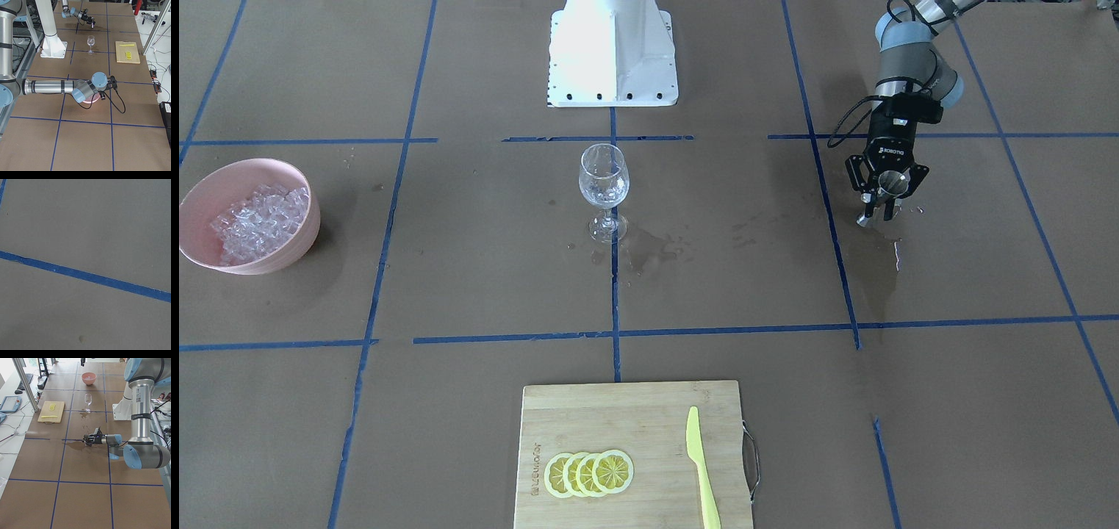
Distance, the point at x=168, y=217 to the point at x=45, y=300, in cm?
roughly 17.6 centimeters
Is the point at x=63, y=248 less than 22 centimeters from the camera?
no
Quick check: how far is the point at x=147, y=206 from the point at x=164, y=206, in cm?
roughly 1.9 centimeters
Estimate the distance between the camera and the point at x=139, y=180. (in cm)
roughly 37.7 centimeters
What depth does the camera see the point at x=168, y=217 at, in cm?
roughly 35.9 centimeters
What's the camera's distance to the point at x=113, y=339, in cm?
roughly 34.2 centimeters
